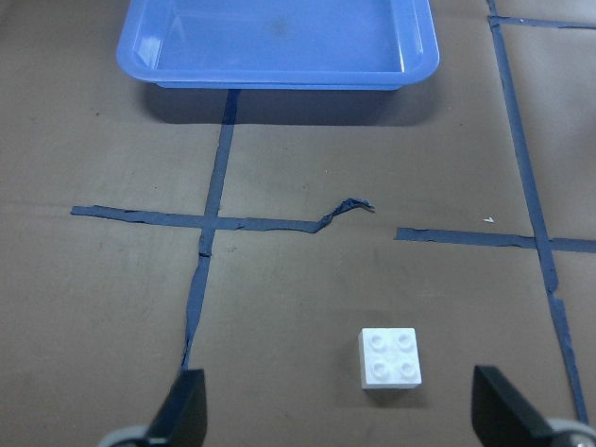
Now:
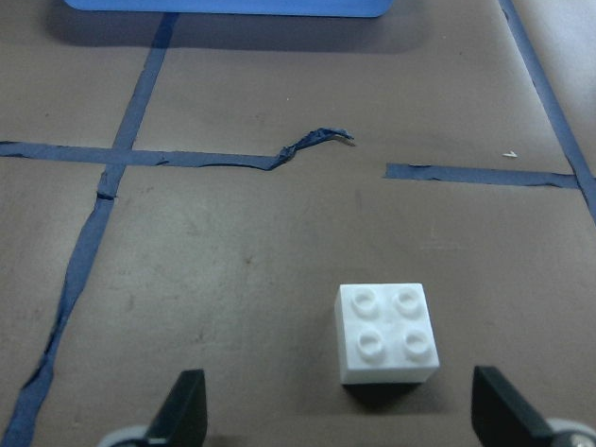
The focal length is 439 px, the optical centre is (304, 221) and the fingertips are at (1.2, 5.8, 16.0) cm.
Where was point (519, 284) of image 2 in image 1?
[481, 323]
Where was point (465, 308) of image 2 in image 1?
[443, 339]
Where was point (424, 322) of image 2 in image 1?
[414, 354]
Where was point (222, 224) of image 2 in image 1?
[283, 276]
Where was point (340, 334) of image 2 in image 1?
[362, 361]
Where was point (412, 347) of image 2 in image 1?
[405, 371]
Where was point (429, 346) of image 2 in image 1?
[415, 370]
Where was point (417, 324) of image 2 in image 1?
[409, 356]
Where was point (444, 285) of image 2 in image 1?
[430, 323]
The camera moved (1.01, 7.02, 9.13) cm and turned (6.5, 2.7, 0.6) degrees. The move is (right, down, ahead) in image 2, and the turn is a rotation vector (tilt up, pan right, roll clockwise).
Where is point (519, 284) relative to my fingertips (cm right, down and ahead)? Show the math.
Match in image 1: (481, 323)
Lens distortion: small
With the camera's turn undone = (481, 323) rotated by (-6.5, -2.7, -0.6) degrees = (464, 373)
Disparity in y = 373 - 284 = 89 px
Pixels from centre = 373 - 221 = 152 px
Depth = (focal length · move down - pixels from centre · move ahead) / disparity = (439 · 7.02 - 152 · 9.13) / 89 = (3081.78 - 1387.76) / 89 = 1694.02 / 89 = 19.0 cm
Right of the camera = (x - centre x) · depth / focal length = (519 - 304) · 19.0 / 439 = 9.3 cm
Down from the camera = (y - centre y) · depth / focal length = (284 - 221) · 19.0 / 439 = 2.7 cm
Offset = (right, down, depth) - fingertips = (9.3, 2.7, 19.0) - (1.2, 5.8, 16.0) = (8.1, -3.1, 3.0) cm
If I closed now, would that point be between the fingertips? no
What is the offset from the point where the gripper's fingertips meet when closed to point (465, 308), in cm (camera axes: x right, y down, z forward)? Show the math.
Match in image 1: (443, 339)
Lens distortion: small
With the camera's turn undone = (443, 339) rotated by (-6.5, -2.7, -0.6) degrees = (427, 391)
Disparity in y = 391 - 308 = 83 px
Pixels from centre = 391 - 221 = 170 px
Depth = (focal length · move down - pixels from centre · move ahead) / disparity = (439 · 7.02 - 170 · 9.13) / 83 = (3081.78 - 1552.1) / 83 = 1529.68 / 83 = 18.4 cm
Right of the camera = (x - centre x) · depth / focal length = (465 - 304) · 18.4 / 439 = 6.7 cm
Down from the camera = (y - centre y) · depth / focal length = (308 - 221) · 18.4 / 439 = 3.6 cm
Offset = (right, down, depth) - fingertips = (6.7, 3.6, 18.4) - (1.2, 5.8, 16.0) = (5.5, -2.2, 2.4) cm
If I closed now, would that point be between the fingertips? no
